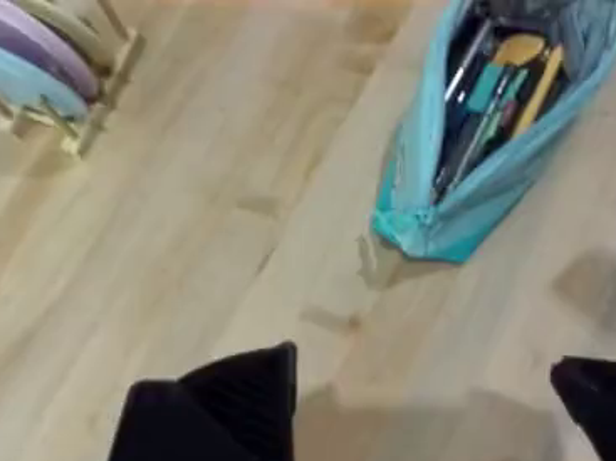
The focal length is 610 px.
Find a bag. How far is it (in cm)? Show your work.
Position in the image: (430, 227)
Opposite edges: (416, 90), (554, 143)
Size in pixels = √((554 − 416)² + (143 − 90)²) = 148 px
Actual size ≈ 9.5 cm
Distance = focal length × actual size ÷ size in pixels = 610 × 9.5 ÷ 148 = 39.2 cm
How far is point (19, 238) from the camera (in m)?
0.515
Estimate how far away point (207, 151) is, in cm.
51.1
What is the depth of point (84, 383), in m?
0.471
